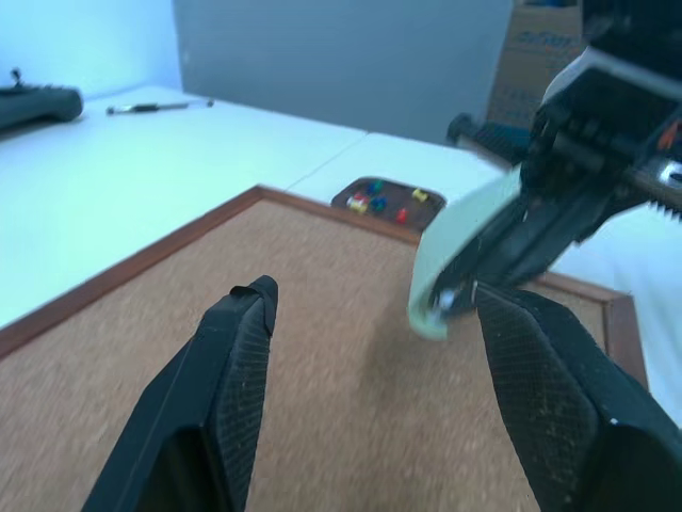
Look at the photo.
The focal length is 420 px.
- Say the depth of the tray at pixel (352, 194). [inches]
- Roughly 14.8 in.
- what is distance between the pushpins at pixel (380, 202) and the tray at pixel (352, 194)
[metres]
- Roughly 0.028 m.
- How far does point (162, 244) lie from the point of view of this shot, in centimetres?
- Roughly 27.7 cm.
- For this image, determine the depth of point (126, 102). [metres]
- Roughly 0.650 m.
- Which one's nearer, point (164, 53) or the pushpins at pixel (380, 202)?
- The pushpins at pixel (380, 202).
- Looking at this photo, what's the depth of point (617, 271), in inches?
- Roughly 12.6 in.
